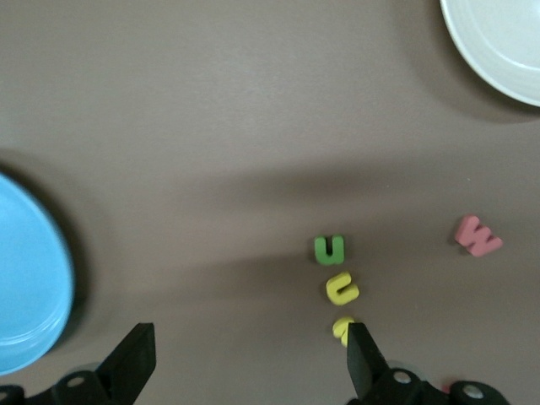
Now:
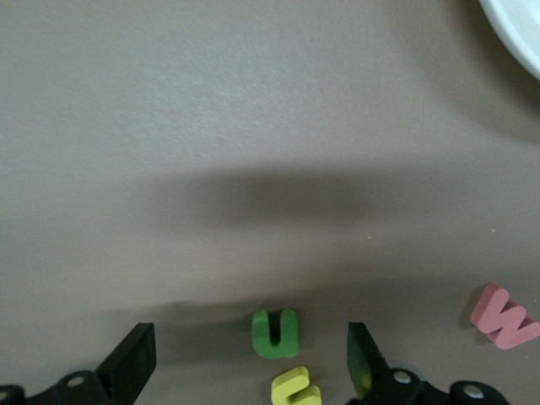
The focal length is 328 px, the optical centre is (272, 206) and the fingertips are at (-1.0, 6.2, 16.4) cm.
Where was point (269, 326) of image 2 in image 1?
[325, 244]
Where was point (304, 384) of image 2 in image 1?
[347, 281]
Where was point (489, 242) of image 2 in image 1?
[466, 187]
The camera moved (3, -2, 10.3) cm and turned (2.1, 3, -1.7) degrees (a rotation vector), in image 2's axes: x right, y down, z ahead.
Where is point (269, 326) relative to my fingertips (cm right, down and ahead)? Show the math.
In image 1: (325, 244)
Lens distortion: small
With the camera's turn undone = (325, 244) rotated by (-2.1, -3, 1.7) degrees = (306, 257)
Disparity in y = 257 - 326 = -69 px
Pixels from centre = 257 - 206 = 51 px
Depth = (focal length * move down - pixels from centre * move ahead) / disparity = (328 * (-2) - 51 * 10.3) / (-69) = (-656 - 525.3) / (-69) = -1181.3 / (-69) = 17.1 cm
Right of the camera = (x - centre x) * depth / focal length = (269 - 272) * 17.1 / 328 = -0.2 cm
Down from the camera = (y - centre y) * depth / focal length = (326 - 206) * 17.1 / 328 = 6.3 cm
From the fingertips = (right, down, depth) - fingertips = (-0.2, 6.3, 17.1) - (-1.0, 6.2, 16.4) = (0.8, 0.1, 0.7) cm
Between the fingers? maybe
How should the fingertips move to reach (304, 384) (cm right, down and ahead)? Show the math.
In image 1: (347, 281)
Lens distortion: small
With the camera's turn undone = (347, 281) rotated by (-2.1, -3, 1.7) degrees = (327, 295)
Disparity in y = 295 - 384 = -89 px
Pixels from centre = 295 - 206 = 89 px
Depth = (focal length * move down - pixels from centre * move ahead) / disparity = (328 * (-2) - 89 * 10.3) / (-89) = (-656 - 916.7) / (-89) = -1572.7 / (-89) = 17.7 cm
Right of the camera = (x - centre x) * depth / focal length = (304 - 272) * 17.7 / 328 = 1.7 cm
Down from the camera = (y - centre y) * depth / focal length = (384 - 206) * 17.7 / 328 = 9.6 cm
From the fingertips = (right, down, depth) - fingertips = (1.7, 9.6, 17.7) - (-1.0, 6.2, 16.4) = (2.7, 3.4, 1.3) cm
Between the fingers? no
